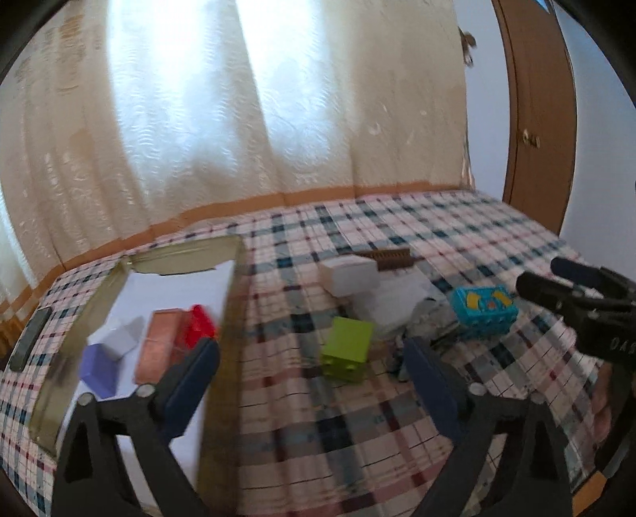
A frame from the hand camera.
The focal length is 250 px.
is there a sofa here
No.

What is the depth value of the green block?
Looks like 161 mm.

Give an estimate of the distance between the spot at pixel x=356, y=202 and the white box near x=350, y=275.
~315 mm

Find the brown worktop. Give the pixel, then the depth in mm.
The camera can't see the brown worktop from here.

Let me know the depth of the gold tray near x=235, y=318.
Depth: 198 mm.

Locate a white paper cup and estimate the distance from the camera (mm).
There isn't a white paper cup in this view.

